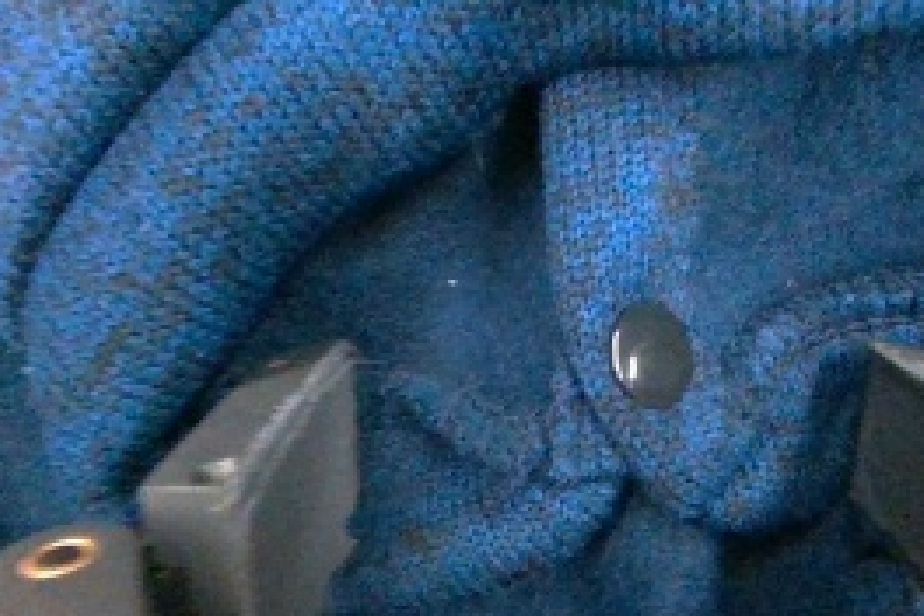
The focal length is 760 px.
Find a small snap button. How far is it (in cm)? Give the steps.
Pixel: (652, 355)
Edge pixels: (651, 302), (651, 407)
Size in pixels = 407 - 302 = 105 px
Physical size ≈ 1.3 cm
Depth = focal length · physical size / size in pixels = 760 · 1.3 / 105 = 9.4 cm
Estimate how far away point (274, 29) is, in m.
0.073
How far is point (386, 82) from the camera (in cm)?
7.6
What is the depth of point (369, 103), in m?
0.076
